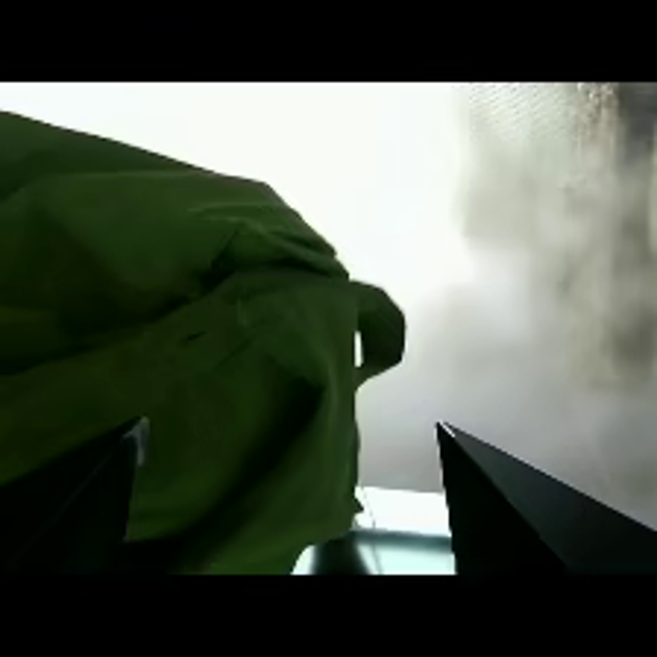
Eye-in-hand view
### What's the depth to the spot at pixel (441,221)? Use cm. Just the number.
29.8

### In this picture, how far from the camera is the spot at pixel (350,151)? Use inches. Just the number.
11.3

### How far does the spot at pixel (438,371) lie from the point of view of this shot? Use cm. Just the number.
32.3

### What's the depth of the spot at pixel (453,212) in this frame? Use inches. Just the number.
11.7

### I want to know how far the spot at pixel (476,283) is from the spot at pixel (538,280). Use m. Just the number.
0.028

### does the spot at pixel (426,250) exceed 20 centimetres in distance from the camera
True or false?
true

